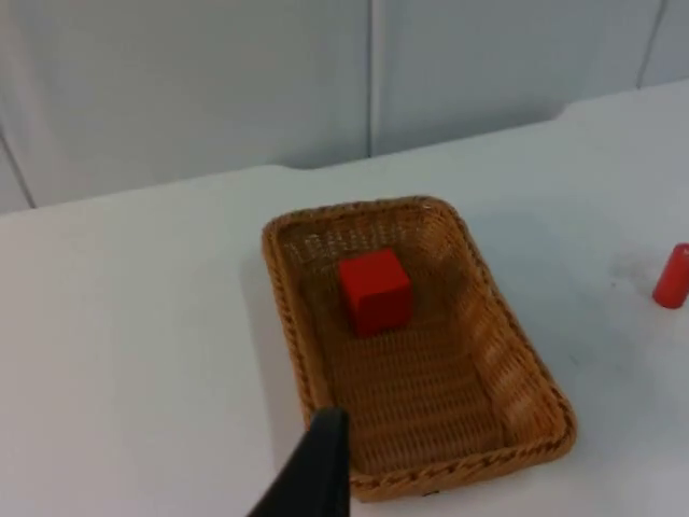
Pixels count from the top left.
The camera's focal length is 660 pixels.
Distance of the spot at pixel x=75, y=150 from the lens?
[A] 403 millimetres
[B] 687 millimetres
[C] 237 millimetres
[B]
Can you tell how far the spot at pixel x=113, y=428 is from the camera?
[A] 522 millimetres
[B] 1145 millimetres
[C] 1696 millimetres
[D] 773 millimetres
[A]
What's the depth to the spot at pixel x=293, y=284?
[A] 402 millimetres
[B] 587 millimetres
[C] 857 millimetres
[B]
the camera and the spot at pixel x=6, y=493 less than 1000 millimetres apart?
[A] Yes
[B] No
[A]
What's the z-distance of the spot at pixel x=102, y=378 from the camera?
[A] 557 millimetres
[B] 260 millimetres
[A]
i need the depth for the spot at pixel x=663, y=365
[A] 193 millimetres
[B] 112 millimetres
[C] 576 millimetres
[D] 334 millimetres
[C]
